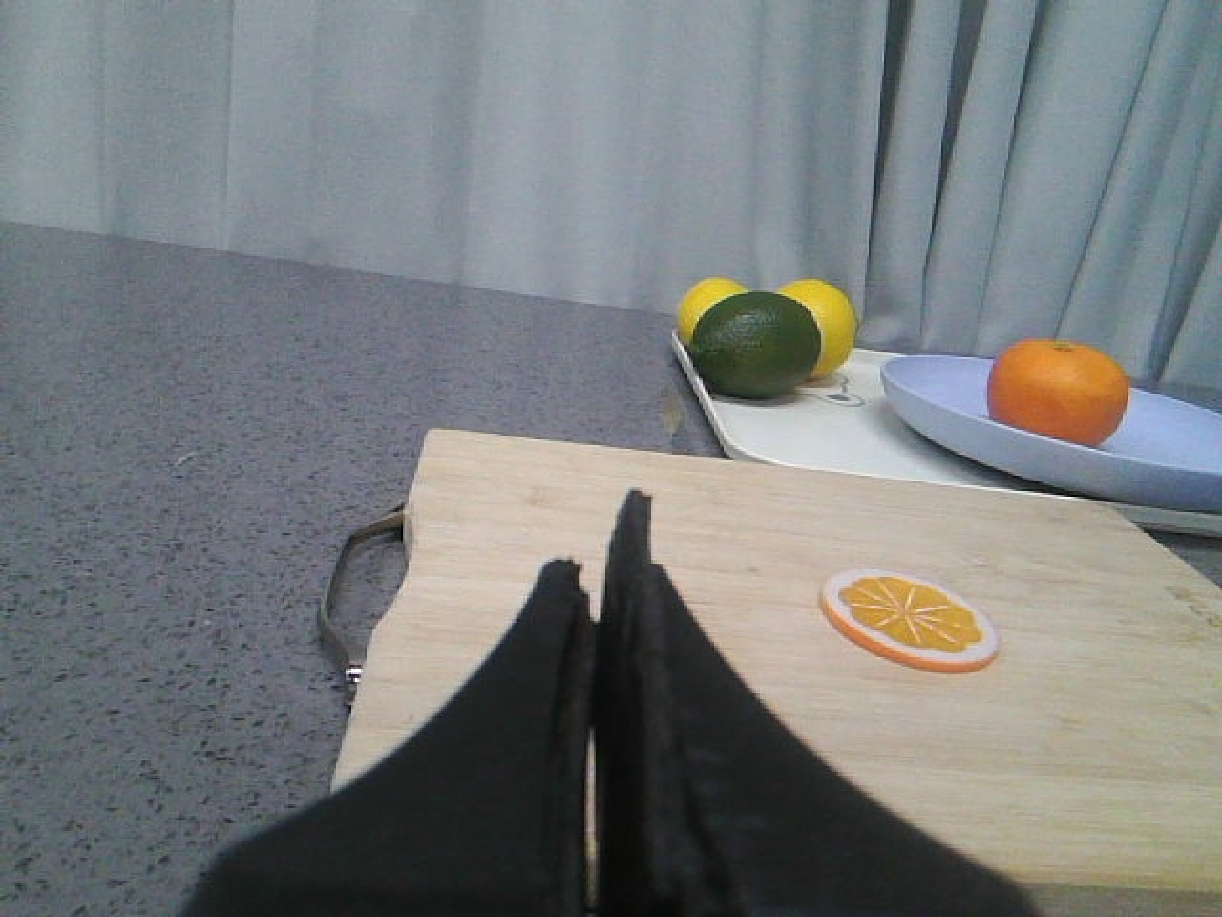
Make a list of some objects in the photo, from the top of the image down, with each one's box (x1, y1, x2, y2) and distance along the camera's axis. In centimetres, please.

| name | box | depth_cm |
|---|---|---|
| light blue curtain | [0, 0, 1222, 386] | 77.6 |
| yellow lemon | [678, 277, 747, 346] | 63.3 |
| yellow lemon | [777, 279, 857, 380] | 61.8 |
| green avocado | [687, 290, 821, 399] | 54.9 |
| white tray | [672, 334, 1222, 537] | 56.3 |
| orange fruit | [987, 338, 1130, 447] | 51.8 |
| light blue plate | [880, 355, 1222, 512] | 56.6 |
| wooden cutting board | [336, 430, 1222, 913] | 25.7 |
| orange slice | [821, 569, 999, 672] | 31.0 |

